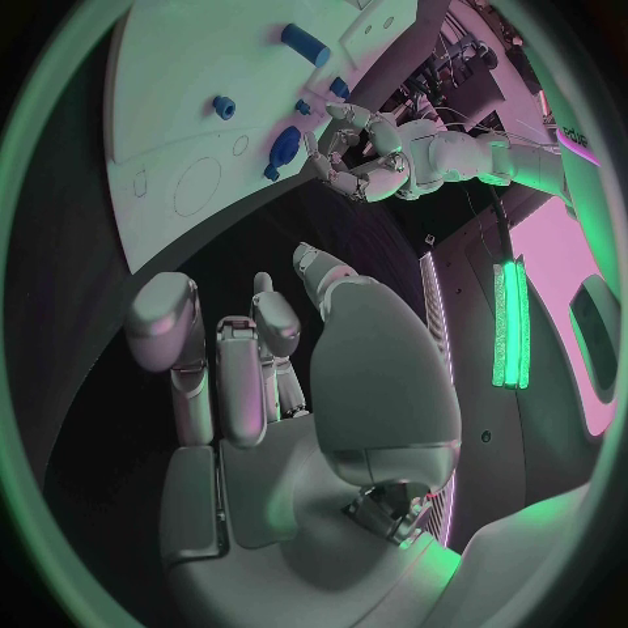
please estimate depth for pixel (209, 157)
5.3 inches.
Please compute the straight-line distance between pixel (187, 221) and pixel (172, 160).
3.3 inches.
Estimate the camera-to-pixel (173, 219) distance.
5.8 inches.
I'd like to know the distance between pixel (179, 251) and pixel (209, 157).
5.3 inches.
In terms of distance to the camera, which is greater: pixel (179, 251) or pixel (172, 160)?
Pixel (179, 251).
